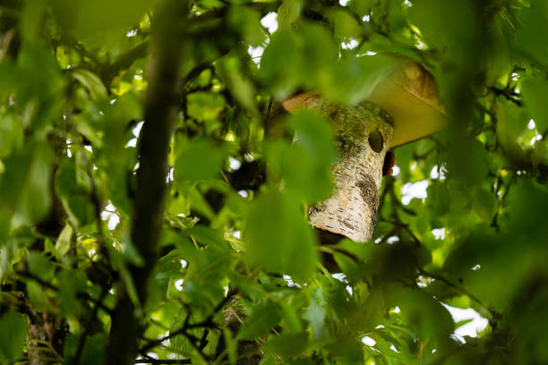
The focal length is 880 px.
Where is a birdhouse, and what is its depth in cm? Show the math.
Position in the image: (370, 142)
Opposite edges: (325, 230), (415, 62)
Apparent span = sqrt((415 - 325)^2 + (230 - 62)^2) = 191 px
Physical span: about 26.0 cm
Depth = focal length * physical span / apparent span = 880 * 26.0 / 191 = 119.8 cm
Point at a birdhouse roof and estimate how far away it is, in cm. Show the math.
Position in the image: (400, 102)
Opposite edges: (286, 100), (443, 107)
Apparent span = sqrt((443 - 286)^2 + (107 - 100)^2) = 157 px
Physical span: about 21.6 cm
Depth = focal length * physical span / apparent span = 880 * 21.6 / 157 = 121.1 cm
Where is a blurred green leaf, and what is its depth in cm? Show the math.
Position in the image: (281, 239)
Opposite edges: (260, 196), (303, 280)
Apparent span = sqrt((303 - 260)^2 + (280 - 196)^2) = 94 px
Physical span: about 6.6 cm
Depth = focal length * physical span / apparent span = 880 * 6.6 / 94 = 61.8 cm
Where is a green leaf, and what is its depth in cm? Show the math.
Position in the image: (306, 157)
Opposite edges: (303, 110), (309, 202)
Apparent span = sqrt((309 - 303)^2 + (202 - 110)^2) = 92 px
Physical span: about 6.6 cm
Depth = focal length * physical span / apparent span = 880 * 6.6 / 92 = 63.1 cm
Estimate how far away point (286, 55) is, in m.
0.722
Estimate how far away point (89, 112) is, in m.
0.716
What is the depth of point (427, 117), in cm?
124.0
